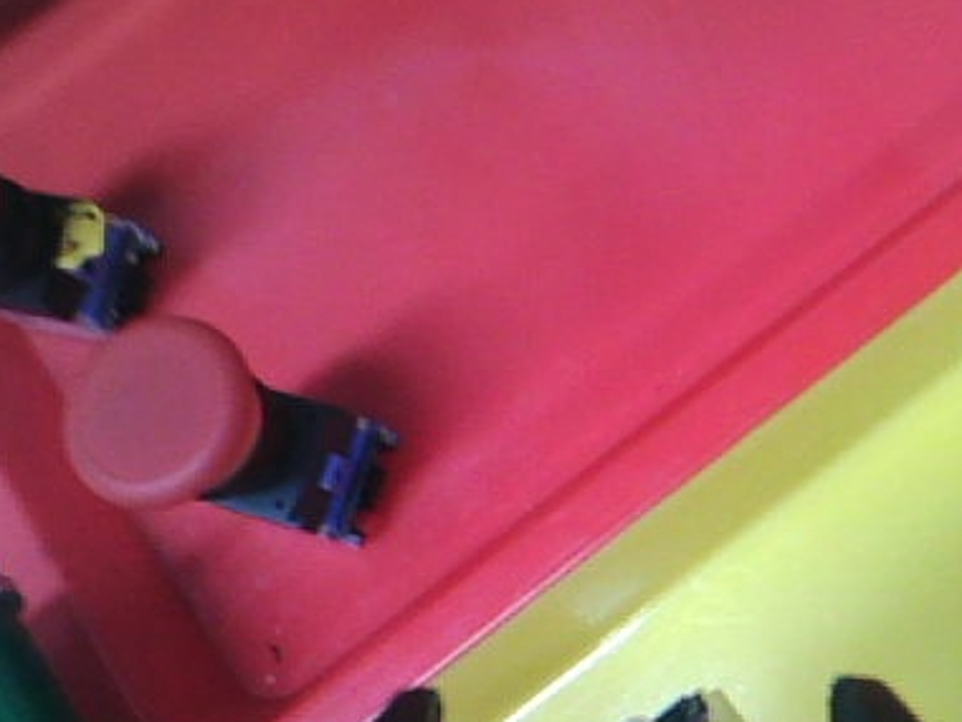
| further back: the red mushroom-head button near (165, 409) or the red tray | The red tray. |
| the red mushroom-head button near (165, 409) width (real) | 3.7 centimetres. |
